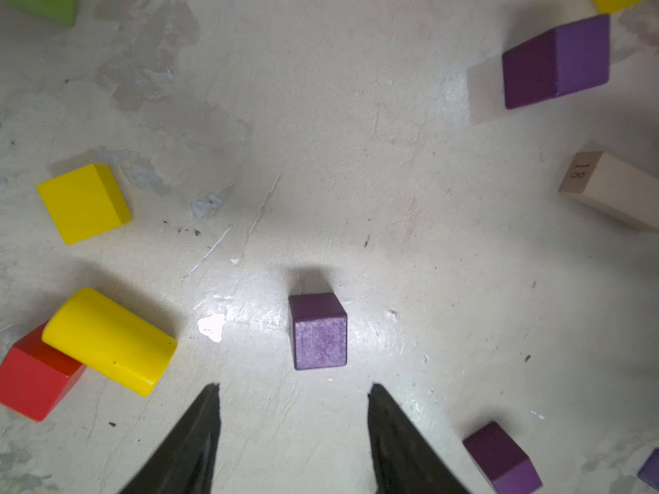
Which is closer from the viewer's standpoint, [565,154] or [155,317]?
[155,317]

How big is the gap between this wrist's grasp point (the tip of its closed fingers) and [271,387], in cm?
10.0

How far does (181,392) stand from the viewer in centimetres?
16.9

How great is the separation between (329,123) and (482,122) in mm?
93

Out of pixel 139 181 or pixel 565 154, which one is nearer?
pixel 139 181

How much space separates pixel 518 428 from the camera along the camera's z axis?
0.781 feet

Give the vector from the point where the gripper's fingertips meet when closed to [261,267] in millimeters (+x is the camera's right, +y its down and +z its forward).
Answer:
(-30, -36, 68)

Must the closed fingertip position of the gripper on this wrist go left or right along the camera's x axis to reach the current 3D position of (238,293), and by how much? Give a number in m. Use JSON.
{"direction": "left", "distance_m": 0.044}

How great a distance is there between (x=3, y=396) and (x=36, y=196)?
0.308 ft

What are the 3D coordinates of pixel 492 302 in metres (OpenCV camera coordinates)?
(0.110, 0.035, 0.207)

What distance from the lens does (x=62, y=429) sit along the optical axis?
156mm

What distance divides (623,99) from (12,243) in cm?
36.7

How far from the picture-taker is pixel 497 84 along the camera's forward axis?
6.79 inches

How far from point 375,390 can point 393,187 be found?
112 mm

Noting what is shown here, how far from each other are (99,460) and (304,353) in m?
0.158

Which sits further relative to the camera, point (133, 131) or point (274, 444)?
point (274, 444)

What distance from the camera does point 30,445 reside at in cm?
15.3

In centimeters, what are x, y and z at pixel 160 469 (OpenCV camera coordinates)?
(-3.8, 4.6, 5.8)

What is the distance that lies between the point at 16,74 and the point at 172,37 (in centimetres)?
7.7

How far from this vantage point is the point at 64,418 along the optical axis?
155mm

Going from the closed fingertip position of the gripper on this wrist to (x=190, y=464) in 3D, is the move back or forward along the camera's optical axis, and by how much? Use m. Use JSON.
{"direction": "back", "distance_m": 0.029}

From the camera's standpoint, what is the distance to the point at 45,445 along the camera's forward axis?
0.156 metres

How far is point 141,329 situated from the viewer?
0.141 meters

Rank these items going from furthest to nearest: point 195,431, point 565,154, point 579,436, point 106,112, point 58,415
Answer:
point 579,436 > point 565,154 > point 58,415 > point 106,112 > point 195,431

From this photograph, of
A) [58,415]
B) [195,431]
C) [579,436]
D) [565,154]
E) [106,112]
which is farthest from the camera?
[579,436]

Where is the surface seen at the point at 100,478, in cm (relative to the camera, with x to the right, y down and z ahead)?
(-15.1, 14.4, 16.9)

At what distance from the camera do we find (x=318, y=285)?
0.175 meters
